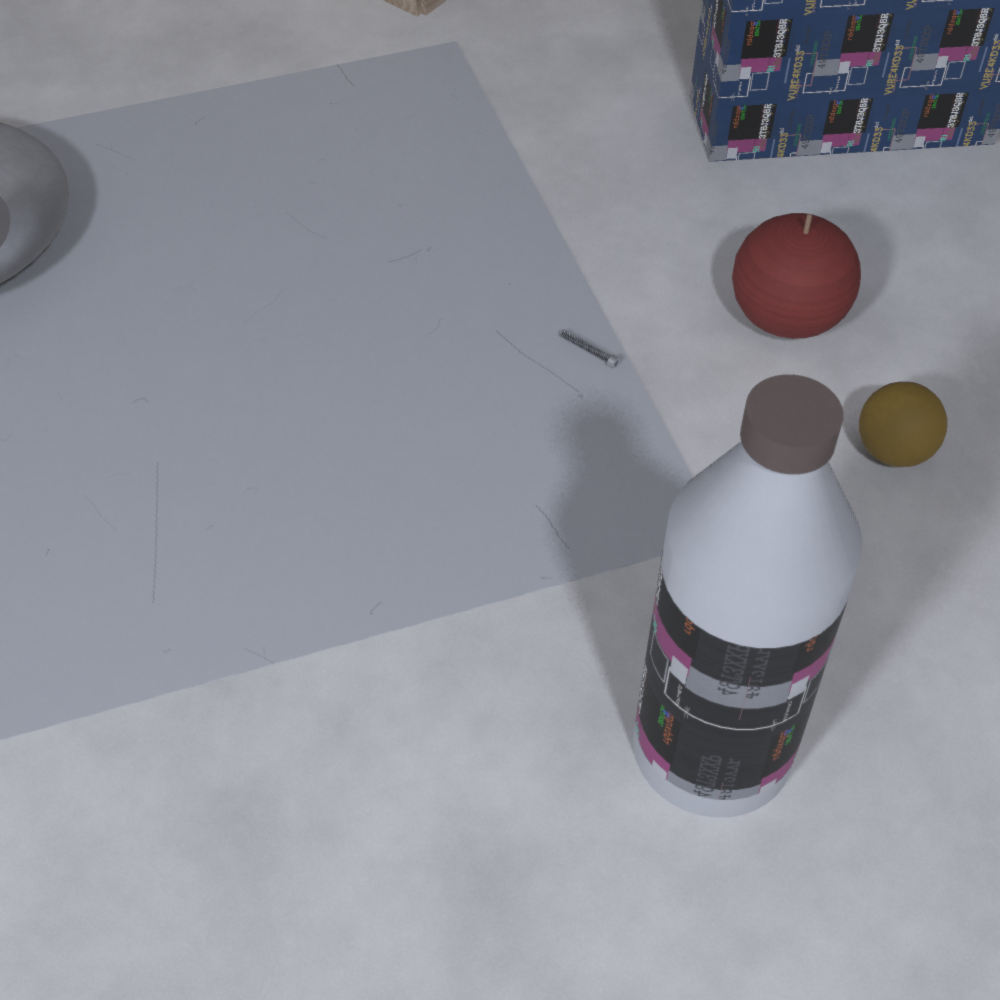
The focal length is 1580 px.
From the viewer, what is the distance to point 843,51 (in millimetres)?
826

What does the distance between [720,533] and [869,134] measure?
1.442 ft

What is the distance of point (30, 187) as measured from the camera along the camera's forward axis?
83.5 cm

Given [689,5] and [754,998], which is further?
[689,5]

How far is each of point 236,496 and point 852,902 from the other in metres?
0.322

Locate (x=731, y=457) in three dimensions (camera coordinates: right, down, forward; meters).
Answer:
(0.075, -0.014, 0.510)

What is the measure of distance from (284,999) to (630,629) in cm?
21.2

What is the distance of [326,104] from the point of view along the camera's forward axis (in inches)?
35.45

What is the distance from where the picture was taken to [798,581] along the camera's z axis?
51.0 cm

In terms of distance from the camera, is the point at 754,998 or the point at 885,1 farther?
the point at 885,1

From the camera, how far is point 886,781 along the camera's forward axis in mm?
639

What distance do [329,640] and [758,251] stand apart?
0.279 meters

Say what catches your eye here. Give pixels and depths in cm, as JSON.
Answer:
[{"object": "ball", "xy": [903, 424], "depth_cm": 71.2}, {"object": "bolt", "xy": [591, 349], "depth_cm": 77.9}]

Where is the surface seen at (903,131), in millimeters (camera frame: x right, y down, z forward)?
(223, -204, 873)

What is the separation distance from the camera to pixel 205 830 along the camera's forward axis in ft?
2.036

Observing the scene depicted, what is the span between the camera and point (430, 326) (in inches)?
31.20

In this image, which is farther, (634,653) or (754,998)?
(634,653)

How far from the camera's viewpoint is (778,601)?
0.513 metres
